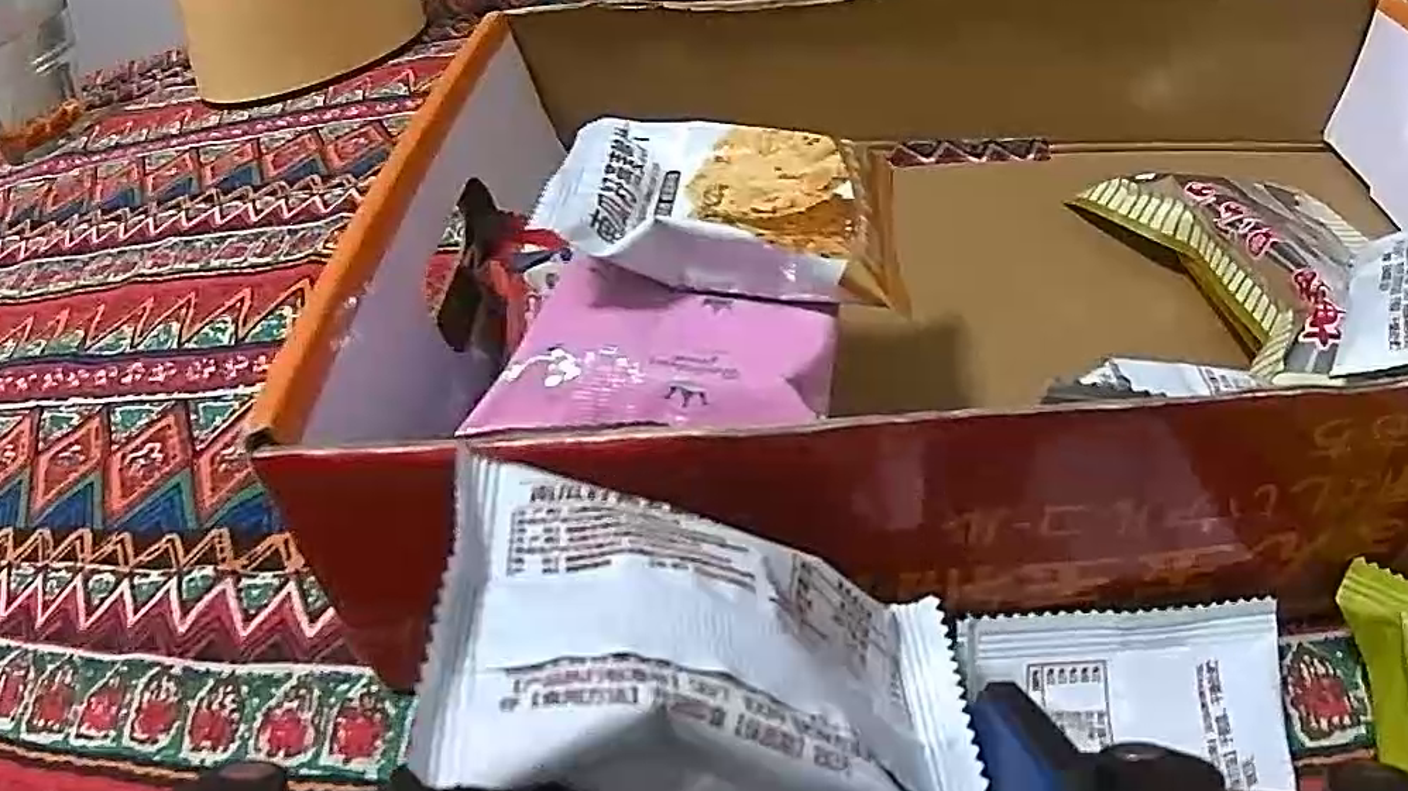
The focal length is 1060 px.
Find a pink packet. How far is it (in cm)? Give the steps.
Pixel: (611, 350)
Edge pixels: (518, 345), (834, 335)
Size in the image = √((834 − 518)² + (345 − 335)²) = 316 px
Actual size ≈ 6.4 cm
Distance from the camera = focal length × actual size / size in the image = 1060 × 6.4 / 316 = 21.5 cm
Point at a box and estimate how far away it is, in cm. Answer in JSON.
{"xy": [940, 482], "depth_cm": 16.5}
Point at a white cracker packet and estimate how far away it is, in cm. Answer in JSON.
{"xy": [642, 654], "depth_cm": 11.4}
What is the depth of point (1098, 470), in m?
0.165
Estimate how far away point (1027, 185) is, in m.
0.350
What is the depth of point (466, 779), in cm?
9.7
